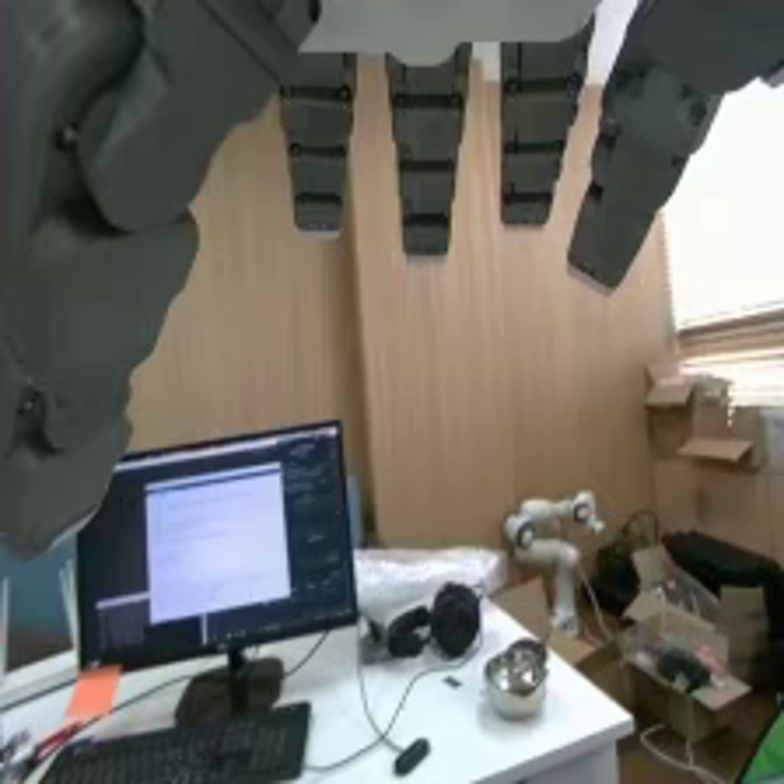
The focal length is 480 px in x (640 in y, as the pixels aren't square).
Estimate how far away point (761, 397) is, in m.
2.664
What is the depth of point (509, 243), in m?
2.954
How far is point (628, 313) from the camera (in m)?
3.193
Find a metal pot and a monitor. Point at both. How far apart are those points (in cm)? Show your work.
Metal pot: at (516, 680), depth ≈ 82.2 cm
Monitor: at (218, 547), depth ≈ 97.2 cm
Offset in the image plane ≈ 58.4 cm
Depth offset = 97.2 - 82.2 = 15.0 cm
Straight-line distance = √(offset in the image plane² + depth offset²) = √(58.4² + 15.0²) = 60.3 cm
